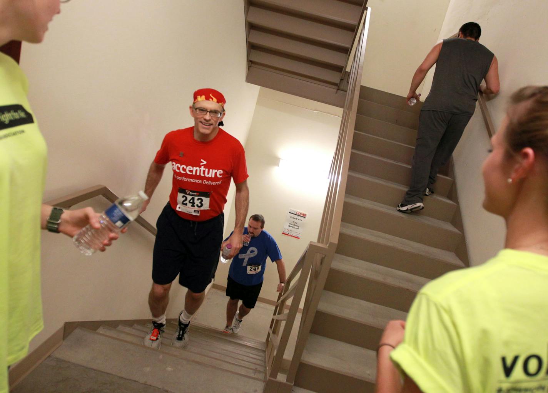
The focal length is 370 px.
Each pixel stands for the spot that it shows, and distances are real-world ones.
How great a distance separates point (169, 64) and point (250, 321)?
14.2 feet

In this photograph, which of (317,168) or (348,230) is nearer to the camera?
(348,230)

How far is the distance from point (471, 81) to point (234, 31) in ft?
7.63

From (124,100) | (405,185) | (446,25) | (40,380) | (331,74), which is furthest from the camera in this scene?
(446,25)

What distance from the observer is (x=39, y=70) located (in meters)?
1.49

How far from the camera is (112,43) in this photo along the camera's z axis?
1.92 metres

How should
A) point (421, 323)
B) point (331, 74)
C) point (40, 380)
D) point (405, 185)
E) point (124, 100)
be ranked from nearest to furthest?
point (421, 323), point (40, 380), point (124, 100), point (405, 185), point (331, 74)

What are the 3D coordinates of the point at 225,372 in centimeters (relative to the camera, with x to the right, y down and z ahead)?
(-29, 106, 221)

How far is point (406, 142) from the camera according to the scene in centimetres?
389

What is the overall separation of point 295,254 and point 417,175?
11.5ft

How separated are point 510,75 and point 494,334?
321 cm

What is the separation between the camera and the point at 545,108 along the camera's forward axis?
0.57m

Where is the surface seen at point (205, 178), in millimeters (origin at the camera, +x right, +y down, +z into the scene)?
(-423, -113, 2273)

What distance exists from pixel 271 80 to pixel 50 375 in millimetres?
3837

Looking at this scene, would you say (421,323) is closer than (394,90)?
Yes

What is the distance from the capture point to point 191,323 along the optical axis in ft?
16.8

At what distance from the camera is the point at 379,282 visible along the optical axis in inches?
105

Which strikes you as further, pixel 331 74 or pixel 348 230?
pixel 331 74

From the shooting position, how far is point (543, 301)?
0.54 m

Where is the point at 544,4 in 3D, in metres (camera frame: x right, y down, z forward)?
(2.03, -1.44, 2.76)

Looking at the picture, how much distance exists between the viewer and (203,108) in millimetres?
2215

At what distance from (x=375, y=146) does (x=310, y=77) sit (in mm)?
1393

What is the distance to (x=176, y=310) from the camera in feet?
16.9
